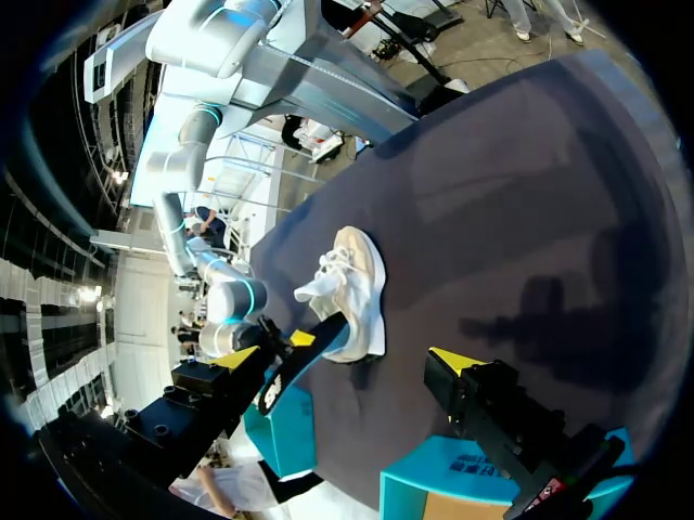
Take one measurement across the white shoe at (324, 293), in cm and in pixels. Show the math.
Real size: about 16.6 cm
Edges: (294, 293), (380, 295)
Size in pixels = sqrt((380 - 294)^2 + (295 - 293)^2) = 86 px
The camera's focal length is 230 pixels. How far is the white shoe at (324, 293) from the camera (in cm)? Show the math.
Distance from the camera = focal length * real size / size in pixels = 230 * 16.6 / 86 = 44.4 cm
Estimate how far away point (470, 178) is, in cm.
33.4
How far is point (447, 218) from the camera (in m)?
0.37
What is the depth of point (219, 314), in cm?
51.1
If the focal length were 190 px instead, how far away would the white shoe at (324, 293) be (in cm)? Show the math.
Distance from the camera = focal length * real size / size in pixels = 190 * 16.6 / 86 = 36.7 cm
